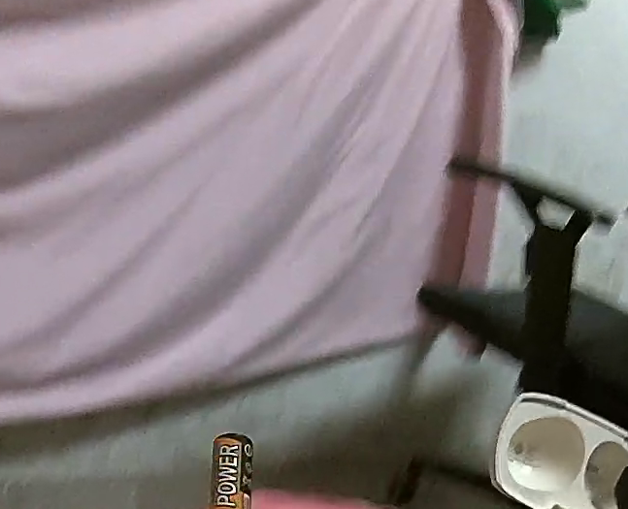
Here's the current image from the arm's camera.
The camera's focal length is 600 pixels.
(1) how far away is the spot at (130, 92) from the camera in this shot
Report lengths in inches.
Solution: 34.6 in.
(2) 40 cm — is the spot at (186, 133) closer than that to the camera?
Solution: No.
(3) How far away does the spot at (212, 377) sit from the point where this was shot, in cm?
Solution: 104.6 cm.
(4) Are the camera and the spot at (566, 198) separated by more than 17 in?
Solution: Yes.
